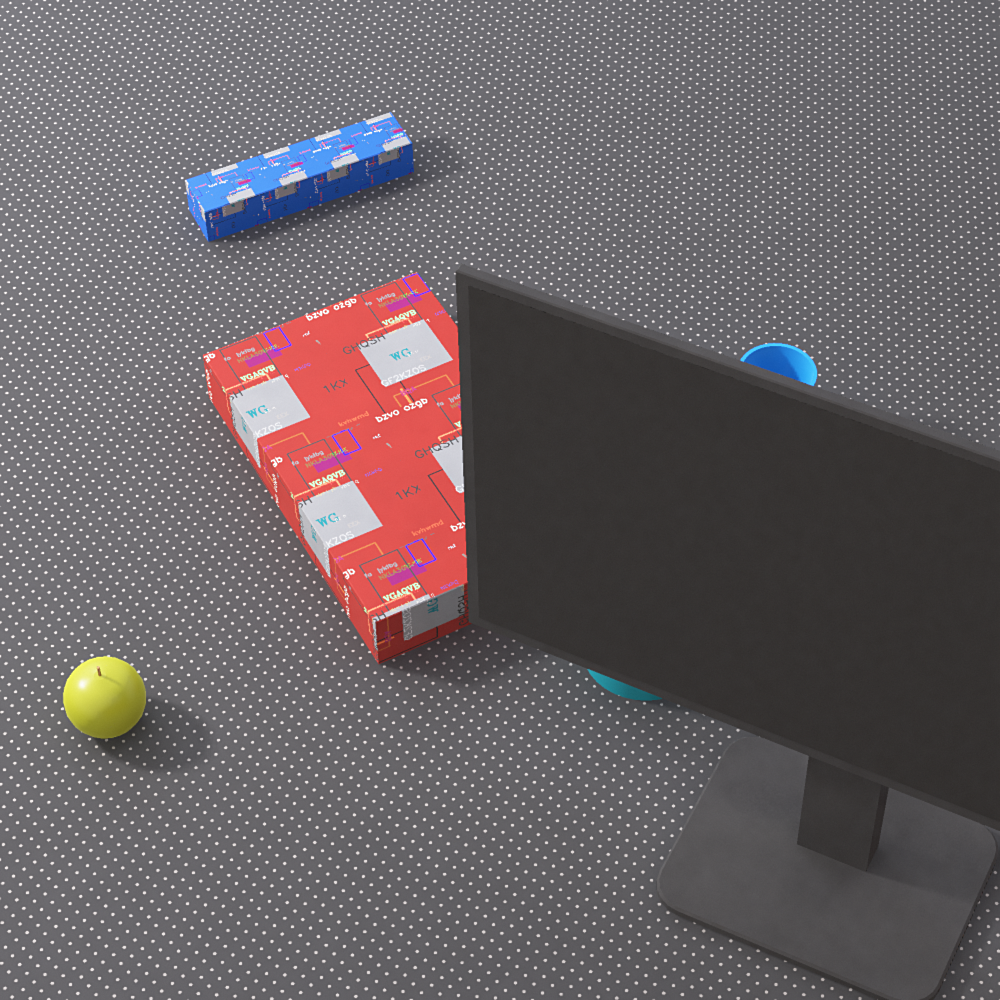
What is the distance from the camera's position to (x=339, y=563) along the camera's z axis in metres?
2.050

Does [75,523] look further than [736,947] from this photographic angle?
Yes

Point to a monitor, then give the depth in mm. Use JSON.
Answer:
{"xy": [755, 616], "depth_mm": 1736}

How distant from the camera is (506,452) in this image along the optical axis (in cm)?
173.5

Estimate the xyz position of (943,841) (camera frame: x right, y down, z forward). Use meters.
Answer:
(0.330, 0.254, 1.929)

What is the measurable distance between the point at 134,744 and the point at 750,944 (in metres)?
0.500

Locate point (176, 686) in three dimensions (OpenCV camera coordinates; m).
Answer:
(-0.255, 0.147, 2.043)

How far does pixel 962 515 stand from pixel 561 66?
1063 millimetres

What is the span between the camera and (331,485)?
2.102 metres

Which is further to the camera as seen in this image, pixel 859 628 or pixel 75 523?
pixel 75 523

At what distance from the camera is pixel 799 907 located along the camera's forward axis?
189.4cm

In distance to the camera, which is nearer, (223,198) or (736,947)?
(736,947)

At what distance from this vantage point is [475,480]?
1774 mm

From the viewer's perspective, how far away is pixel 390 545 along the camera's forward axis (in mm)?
2061

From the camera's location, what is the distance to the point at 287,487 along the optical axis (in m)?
2.104

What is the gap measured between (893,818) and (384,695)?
1.331ft

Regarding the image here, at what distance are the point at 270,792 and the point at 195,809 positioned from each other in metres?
0.058

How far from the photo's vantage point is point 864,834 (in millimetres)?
1878
